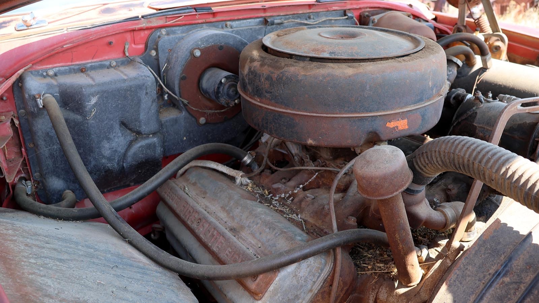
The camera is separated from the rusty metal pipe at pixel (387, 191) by 92.5 cm.
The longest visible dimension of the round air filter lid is 29.4 cm.
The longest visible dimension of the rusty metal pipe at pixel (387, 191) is 20.9 cm.
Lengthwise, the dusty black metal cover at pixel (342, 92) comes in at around 34.9 cm.
